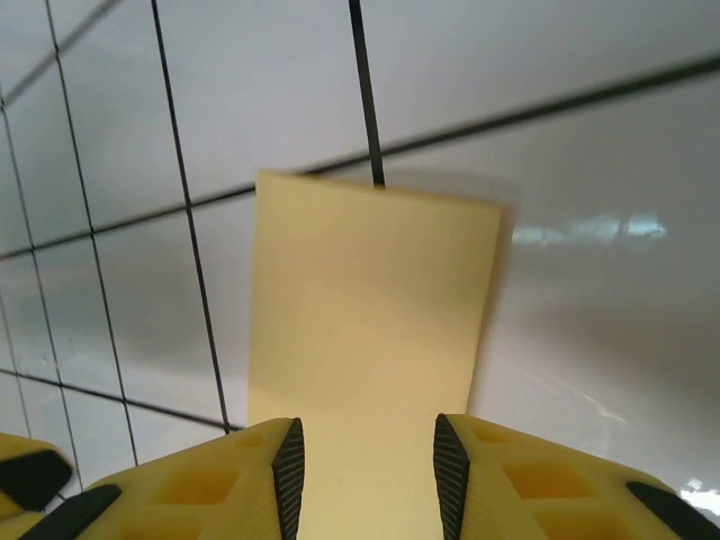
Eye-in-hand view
**Compare the depth of the spot at [287, 389] and the spot at [390, 194]. Which is farther?**
spot at [287, 389]

**So how far away from us is the spot at [576, 330] in this picture (centimetres)?**
11

**Which object has the greater depth, the spot at [379, 172] or the spot at [514, 30]?**
spot at [379, 172]

**What distance separates the spot at [379, 172] from the spot at [287, 389] (centimetres)?**
9

